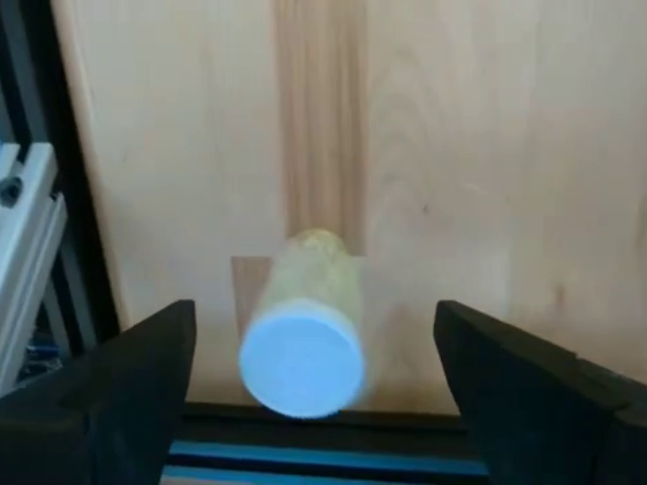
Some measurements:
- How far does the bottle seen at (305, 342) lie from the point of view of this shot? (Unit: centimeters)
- 8.8 cm.
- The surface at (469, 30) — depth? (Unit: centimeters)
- 12.1 cm.
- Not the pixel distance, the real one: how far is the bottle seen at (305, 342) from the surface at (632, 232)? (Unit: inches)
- 4.4 in.
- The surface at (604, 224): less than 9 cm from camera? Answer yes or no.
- No.
